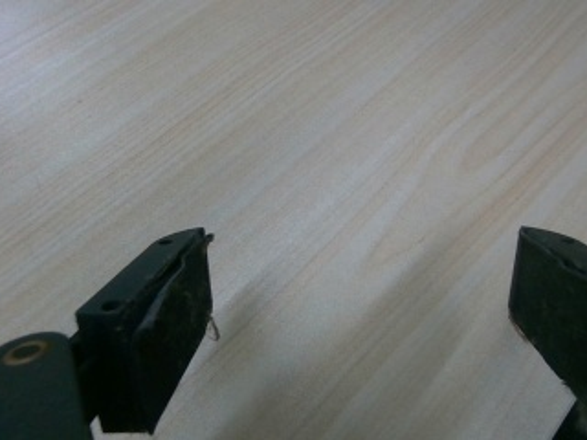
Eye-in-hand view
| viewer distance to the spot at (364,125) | 6 inches |
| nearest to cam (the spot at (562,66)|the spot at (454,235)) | the spot at (454,235) |
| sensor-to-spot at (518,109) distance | 6 inches |
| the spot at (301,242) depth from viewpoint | 5 inches |
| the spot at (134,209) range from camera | 5 inches |
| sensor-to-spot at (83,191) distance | 6 inches |
